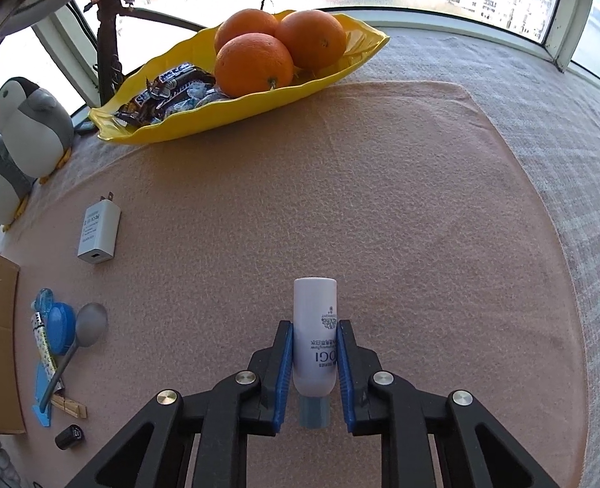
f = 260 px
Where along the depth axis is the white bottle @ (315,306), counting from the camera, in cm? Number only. 10.6
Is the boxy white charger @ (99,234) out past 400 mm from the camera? no
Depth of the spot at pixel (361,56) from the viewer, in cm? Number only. 18.5
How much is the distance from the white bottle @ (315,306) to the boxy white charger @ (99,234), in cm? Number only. 18.1
